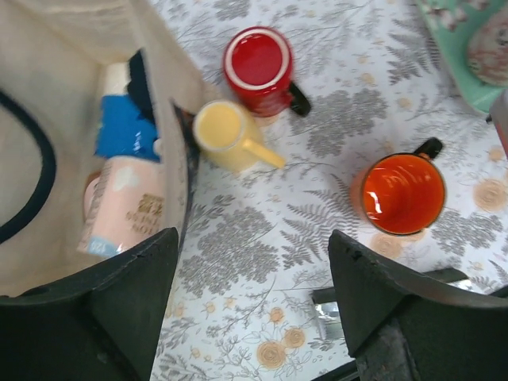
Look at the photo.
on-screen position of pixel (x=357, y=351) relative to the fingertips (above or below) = below
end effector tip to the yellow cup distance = 7.9in
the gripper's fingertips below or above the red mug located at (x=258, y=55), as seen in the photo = below
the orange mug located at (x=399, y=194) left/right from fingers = 7.4in to the right
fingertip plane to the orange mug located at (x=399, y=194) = 6.9in
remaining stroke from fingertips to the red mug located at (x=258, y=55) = 10.3in
